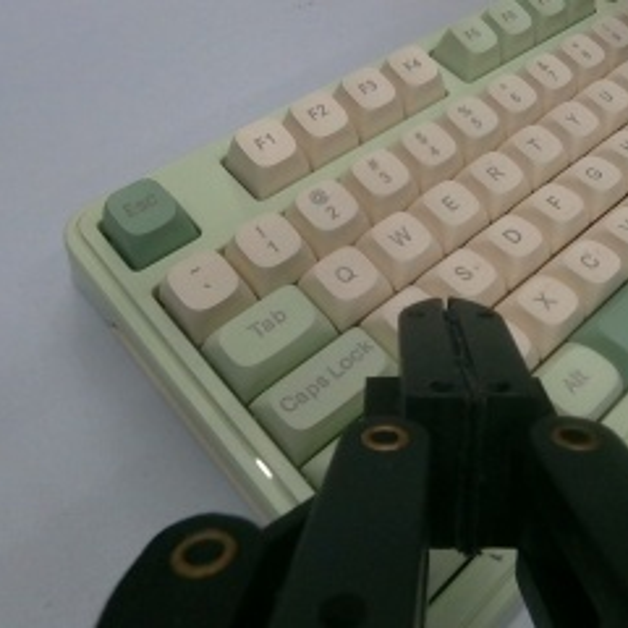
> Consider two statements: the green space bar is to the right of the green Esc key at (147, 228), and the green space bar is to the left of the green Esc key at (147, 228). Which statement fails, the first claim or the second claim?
The second claim.
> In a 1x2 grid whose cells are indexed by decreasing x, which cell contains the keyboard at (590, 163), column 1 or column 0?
Column 0.
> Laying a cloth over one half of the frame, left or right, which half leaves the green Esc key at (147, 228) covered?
Left.
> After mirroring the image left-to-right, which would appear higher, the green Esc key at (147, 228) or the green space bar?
The green Esc key.
